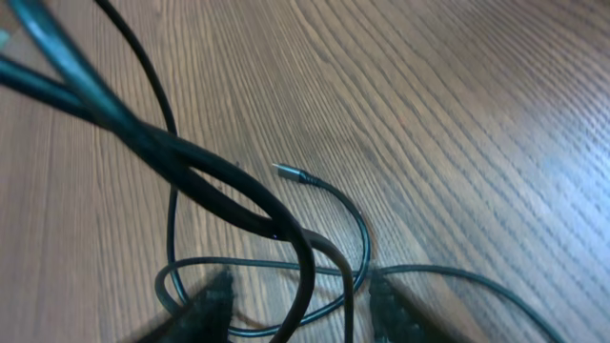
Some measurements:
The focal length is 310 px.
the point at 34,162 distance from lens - 0.42 m.
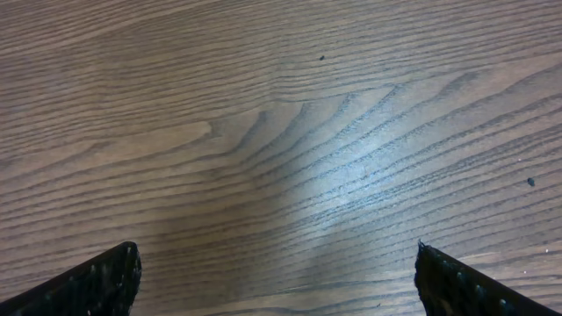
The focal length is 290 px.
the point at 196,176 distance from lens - 0.20 m.
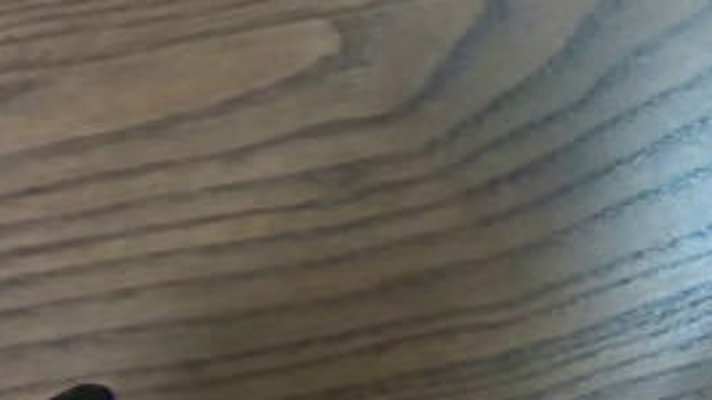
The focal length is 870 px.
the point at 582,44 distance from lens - 0.19 m.
